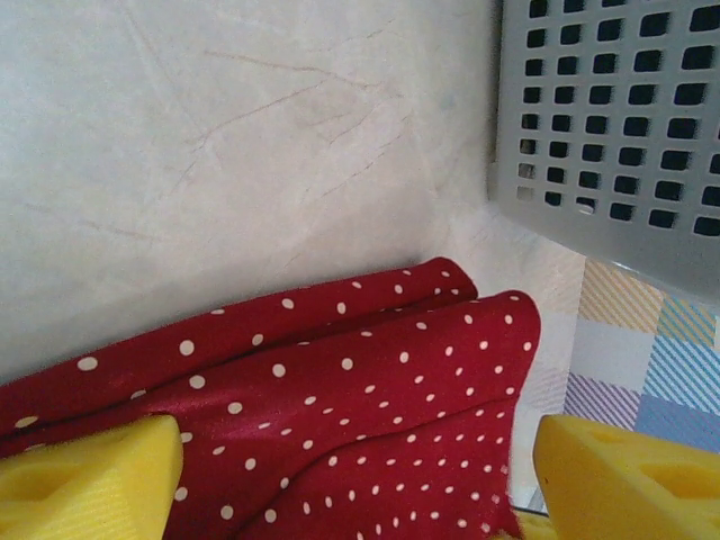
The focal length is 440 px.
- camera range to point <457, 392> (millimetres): 146
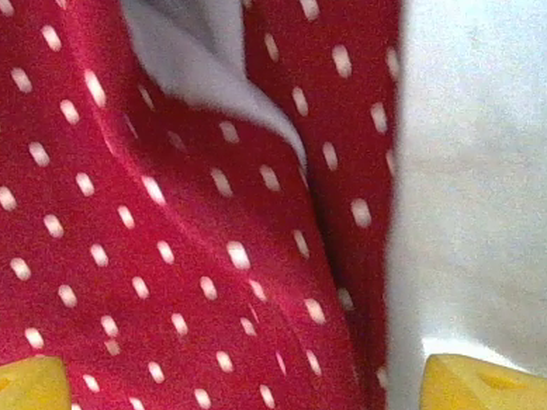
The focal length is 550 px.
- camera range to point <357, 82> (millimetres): 102
